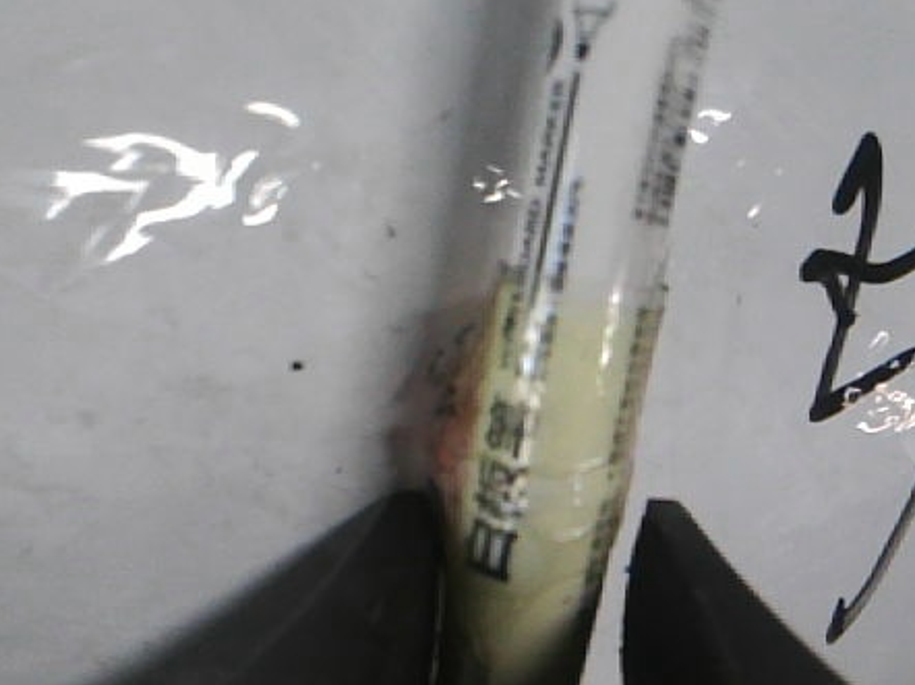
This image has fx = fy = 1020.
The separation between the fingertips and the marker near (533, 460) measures 27 mm.
